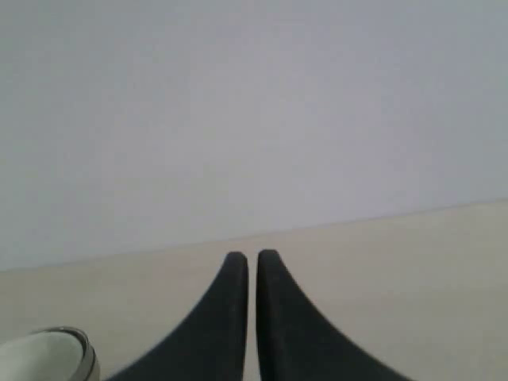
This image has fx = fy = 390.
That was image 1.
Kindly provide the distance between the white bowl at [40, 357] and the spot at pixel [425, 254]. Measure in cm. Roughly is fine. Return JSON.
{"value_cm": 50}
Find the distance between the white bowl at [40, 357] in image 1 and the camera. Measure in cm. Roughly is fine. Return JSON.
{"value_cm": 43}
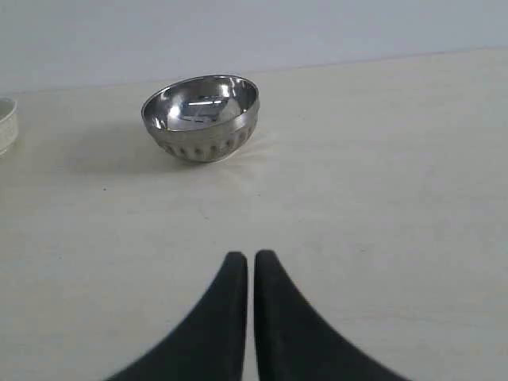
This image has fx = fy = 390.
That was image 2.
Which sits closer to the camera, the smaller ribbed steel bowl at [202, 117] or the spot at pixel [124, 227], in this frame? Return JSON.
{"value": "spot at pixel [124, 227]"}
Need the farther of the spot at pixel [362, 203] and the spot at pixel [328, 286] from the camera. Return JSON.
{"value": "spot at pixel [362, 203]"}
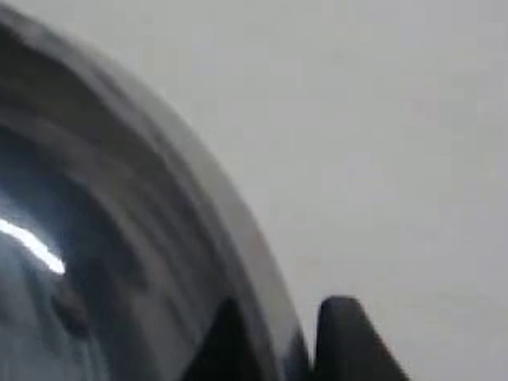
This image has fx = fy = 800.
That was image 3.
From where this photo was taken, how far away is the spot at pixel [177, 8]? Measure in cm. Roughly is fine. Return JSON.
{"value_cm": 28}
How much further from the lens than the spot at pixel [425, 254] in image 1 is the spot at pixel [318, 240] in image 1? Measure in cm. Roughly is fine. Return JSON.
{"value_cm": 11}
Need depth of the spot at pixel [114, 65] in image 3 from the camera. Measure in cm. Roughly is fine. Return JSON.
{"value_cm": 29}
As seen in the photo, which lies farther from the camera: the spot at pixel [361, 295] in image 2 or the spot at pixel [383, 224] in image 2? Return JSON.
{"value": "spot at pixel [383, 224] in image 2"}
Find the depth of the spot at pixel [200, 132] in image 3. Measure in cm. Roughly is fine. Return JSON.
{"value_cm": 28}
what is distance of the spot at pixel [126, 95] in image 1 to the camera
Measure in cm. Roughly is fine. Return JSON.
{"value_cm": 67}
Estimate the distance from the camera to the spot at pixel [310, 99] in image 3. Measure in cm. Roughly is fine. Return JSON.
{"value_cm": 27}
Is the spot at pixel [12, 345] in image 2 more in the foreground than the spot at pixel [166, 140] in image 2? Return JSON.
{"value": true}
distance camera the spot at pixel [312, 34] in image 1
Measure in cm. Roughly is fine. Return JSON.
{"value_cm": 60}
